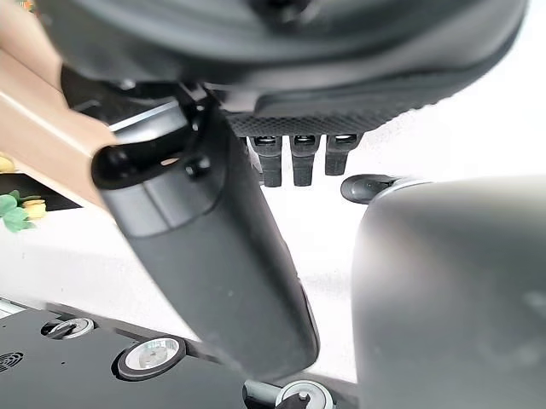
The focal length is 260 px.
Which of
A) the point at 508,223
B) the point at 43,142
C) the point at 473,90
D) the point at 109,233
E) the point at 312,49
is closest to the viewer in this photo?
the point at 312,49

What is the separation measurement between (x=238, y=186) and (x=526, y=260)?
10.7cm

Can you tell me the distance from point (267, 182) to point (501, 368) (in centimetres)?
13.8

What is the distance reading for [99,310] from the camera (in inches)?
37.40

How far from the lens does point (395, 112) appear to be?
6.9 cm

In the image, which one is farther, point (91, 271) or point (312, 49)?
point (91, 271)

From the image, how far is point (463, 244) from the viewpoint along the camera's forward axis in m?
0.11

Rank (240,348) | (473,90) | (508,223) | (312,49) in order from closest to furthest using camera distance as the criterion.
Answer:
(312,49)
(240,348)
(508,223)
(473,90)

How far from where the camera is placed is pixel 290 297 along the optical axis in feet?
0.25

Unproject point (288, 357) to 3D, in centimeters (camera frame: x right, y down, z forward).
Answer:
(0.6, 4.6, 8.0)

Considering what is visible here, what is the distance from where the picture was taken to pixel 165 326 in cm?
80.0

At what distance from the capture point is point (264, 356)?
0.254 ft

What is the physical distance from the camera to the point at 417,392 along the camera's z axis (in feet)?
0.32

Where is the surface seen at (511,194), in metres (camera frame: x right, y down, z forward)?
(0.108, -0.008, 0.113)

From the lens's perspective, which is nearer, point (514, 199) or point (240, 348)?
point (240, 348)

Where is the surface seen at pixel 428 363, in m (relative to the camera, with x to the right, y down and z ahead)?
(0.061, 0.058, 0.098)

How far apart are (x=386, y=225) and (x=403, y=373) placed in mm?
72

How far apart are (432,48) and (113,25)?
0.06 m

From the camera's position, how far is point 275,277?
0.07 m

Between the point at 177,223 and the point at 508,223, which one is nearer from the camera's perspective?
the point at 177,223

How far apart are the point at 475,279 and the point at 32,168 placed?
0.32 metres

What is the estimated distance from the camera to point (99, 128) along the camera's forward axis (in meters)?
0.27

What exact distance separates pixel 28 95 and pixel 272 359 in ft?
1.09
